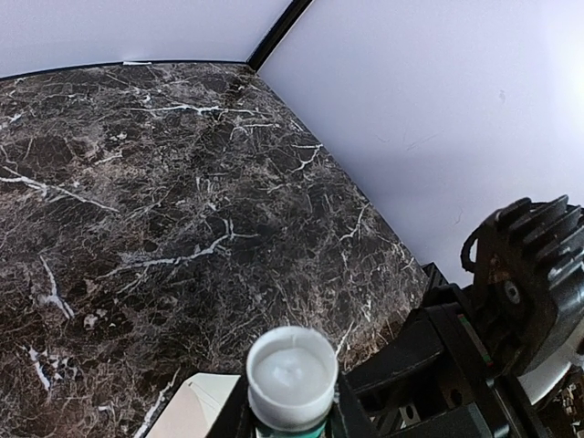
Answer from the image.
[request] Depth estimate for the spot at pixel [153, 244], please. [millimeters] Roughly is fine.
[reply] 334
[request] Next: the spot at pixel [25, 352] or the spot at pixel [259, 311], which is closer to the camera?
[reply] spot at pixel [25, 352]
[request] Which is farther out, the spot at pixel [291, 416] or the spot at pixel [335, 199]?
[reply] spot at pixel [335, 199]
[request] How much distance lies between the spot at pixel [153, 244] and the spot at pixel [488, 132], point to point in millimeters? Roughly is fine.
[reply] 673
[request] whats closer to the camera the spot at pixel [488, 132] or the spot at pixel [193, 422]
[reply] spot at pixel [193, 422]
